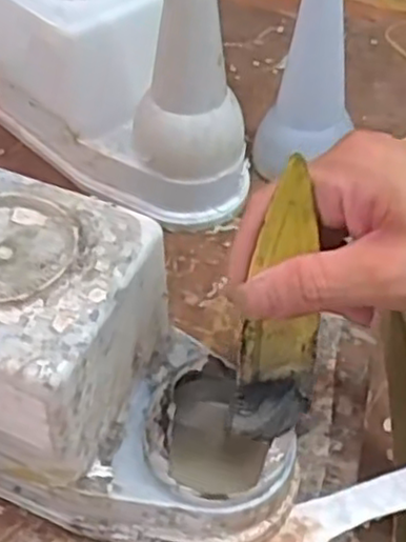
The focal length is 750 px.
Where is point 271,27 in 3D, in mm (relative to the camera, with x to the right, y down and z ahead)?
(60, -214, 669)

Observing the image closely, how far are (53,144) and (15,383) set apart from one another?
0.27 meters

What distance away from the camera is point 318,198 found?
0.927 ft

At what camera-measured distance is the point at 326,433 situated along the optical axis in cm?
39.4

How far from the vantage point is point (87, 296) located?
30.2 centimetres

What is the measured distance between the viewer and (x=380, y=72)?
612 millimetres

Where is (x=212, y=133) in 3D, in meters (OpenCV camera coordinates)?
(0.006, -0.083, 0.453)

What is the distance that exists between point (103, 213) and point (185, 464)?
0.12 metres

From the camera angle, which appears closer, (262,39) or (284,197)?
(284,197)

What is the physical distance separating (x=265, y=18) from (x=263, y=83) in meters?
0.10

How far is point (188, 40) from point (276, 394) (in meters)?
0.21

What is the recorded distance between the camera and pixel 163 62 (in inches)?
17.08

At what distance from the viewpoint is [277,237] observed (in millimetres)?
292

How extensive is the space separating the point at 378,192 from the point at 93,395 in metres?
0.14

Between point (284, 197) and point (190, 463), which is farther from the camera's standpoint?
point (190, 463)

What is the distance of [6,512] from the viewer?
14.04 inches

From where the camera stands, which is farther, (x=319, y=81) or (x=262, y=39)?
(x=262, y=39)

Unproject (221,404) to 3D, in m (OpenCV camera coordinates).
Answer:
(0.009, 0.066, 0.371)

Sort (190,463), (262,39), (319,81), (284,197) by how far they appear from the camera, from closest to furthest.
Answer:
(284,197)
(190,463)
(319,81)
(262,39)

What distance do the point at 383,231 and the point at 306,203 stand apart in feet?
0.10

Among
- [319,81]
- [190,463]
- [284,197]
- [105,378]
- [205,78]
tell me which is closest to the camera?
[284,197]

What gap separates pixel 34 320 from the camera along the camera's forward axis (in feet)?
0.96

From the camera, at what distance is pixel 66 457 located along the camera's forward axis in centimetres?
31.3
